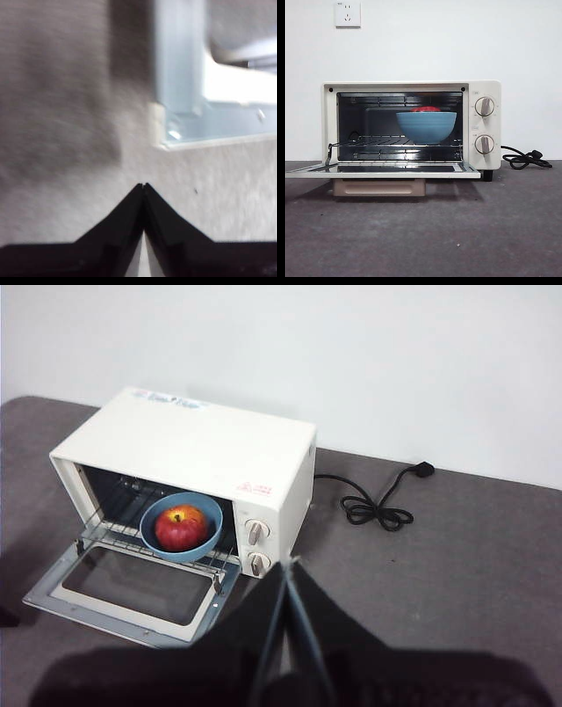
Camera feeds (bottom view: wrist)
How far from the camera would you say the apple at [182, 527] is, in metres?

0.570 metres

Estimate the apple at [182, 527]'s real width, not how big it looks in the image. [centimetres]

7.4 centimetres

